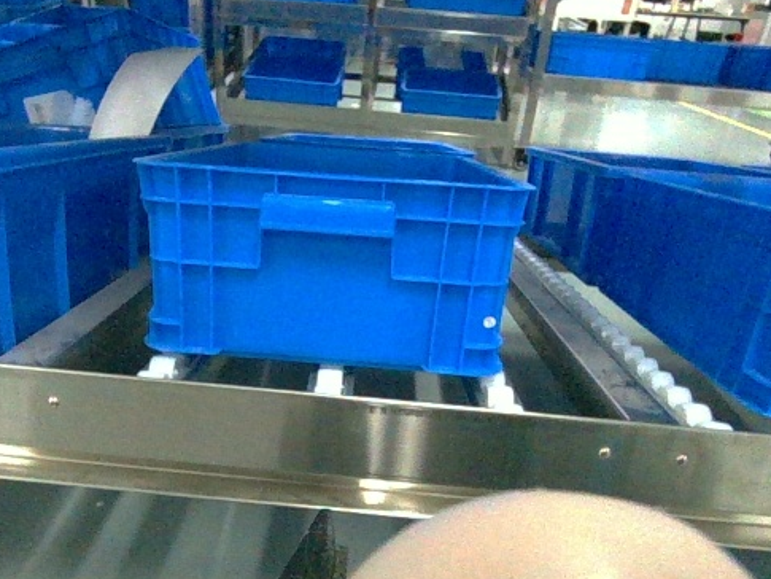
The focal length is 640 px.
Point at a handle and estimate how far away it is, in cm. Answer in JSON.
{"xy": [283, 210], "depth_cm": 49.8}
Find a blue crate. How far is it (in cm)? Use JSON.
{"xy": [329, 250], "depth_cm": 52.3}
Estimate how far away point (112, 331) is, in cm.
59.6
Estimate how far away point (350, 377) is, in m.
0.573
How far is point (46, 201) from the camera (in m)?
0.535
